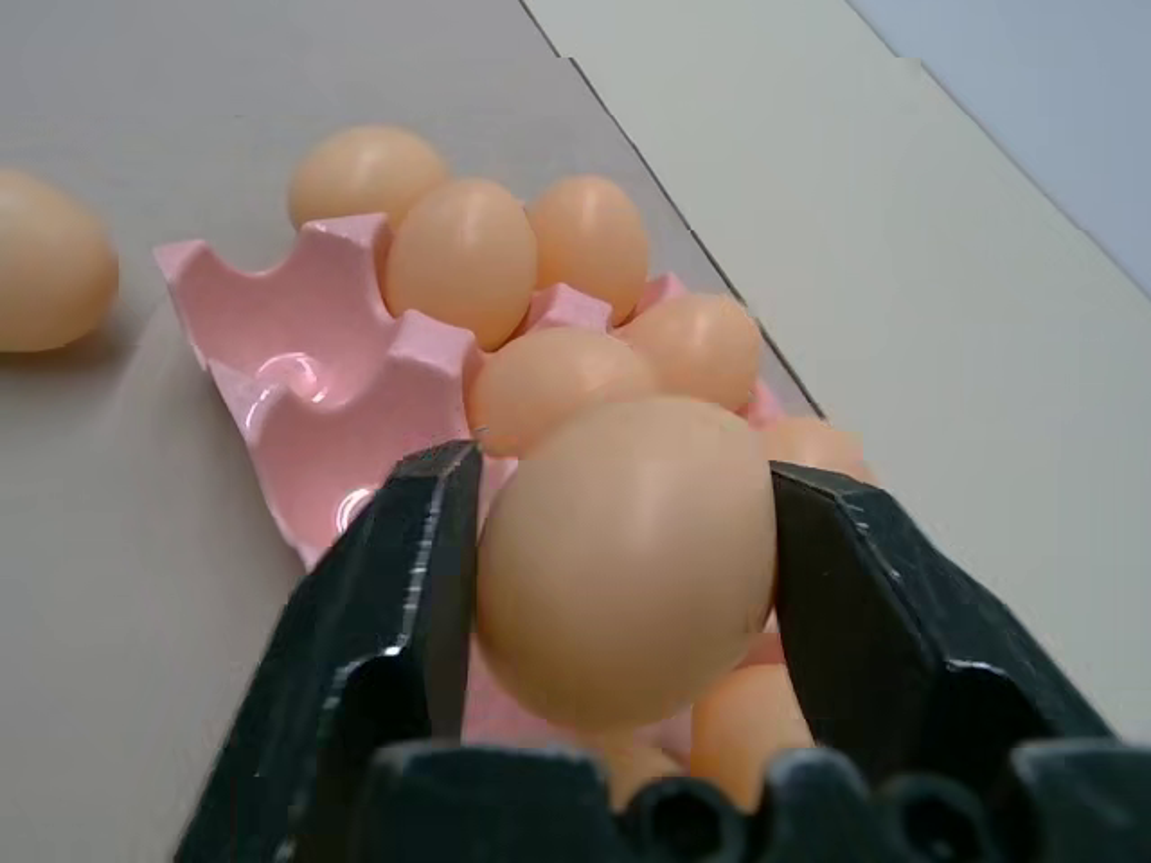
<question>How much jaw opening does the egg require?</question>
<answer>Close to 36 mm.</answer>
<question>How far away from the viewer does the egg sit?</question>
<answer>Looks like 80 mm.</answer>
